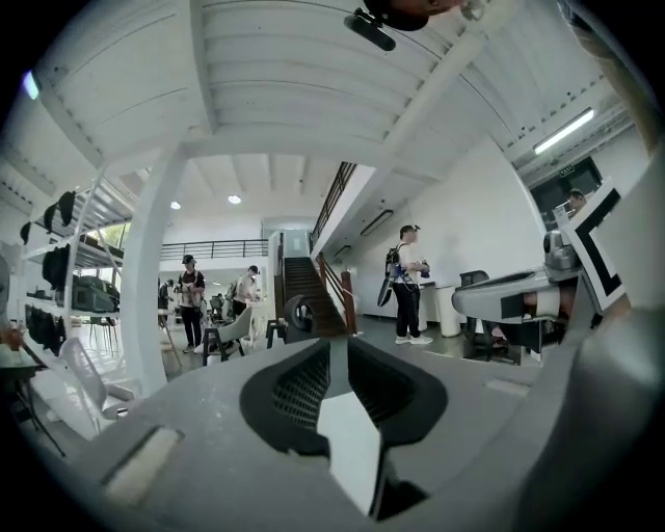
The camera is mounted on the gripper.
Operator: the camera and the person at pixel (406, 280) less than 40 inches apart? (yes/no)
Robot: No
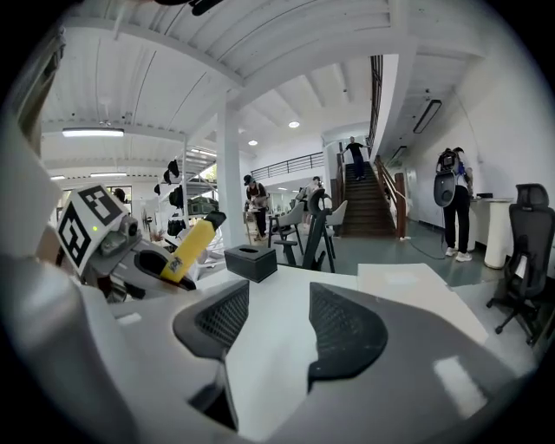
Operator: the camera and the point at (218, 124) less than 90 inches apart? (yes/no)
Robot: Yes
